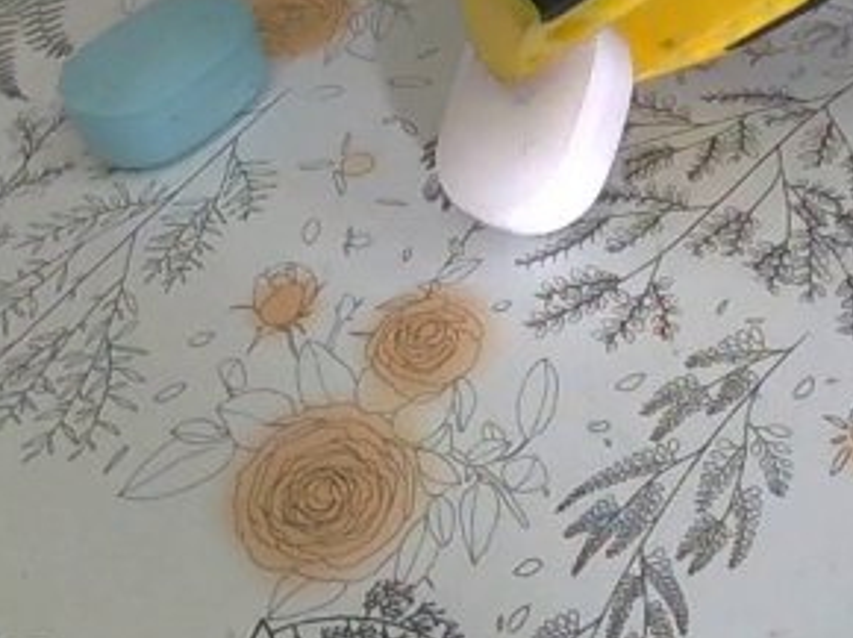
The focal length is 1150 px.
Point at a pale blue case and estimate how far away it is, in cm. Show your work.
Pixel: (157, 83)
Opposite edges: (83, 134), (255, 20)
Size in the image = √((255 − 83)² + (134 − 20)²) = 206 px
True size ≈ 5.6 cm
Depth = focal length × true size ÷ size in the image = 1150 × 5.6 ÷ 206 = 31.3 cm
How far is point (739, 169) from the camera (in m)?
0.294
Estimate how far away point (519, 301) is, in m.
0.271
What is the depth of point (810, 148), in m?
0.297
